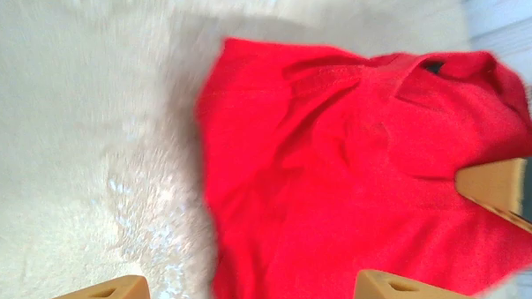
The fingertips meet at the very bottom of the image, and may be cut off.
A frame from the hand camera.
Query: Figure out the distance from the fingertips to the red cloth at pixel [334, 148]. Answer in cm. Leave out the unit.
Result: 12.0
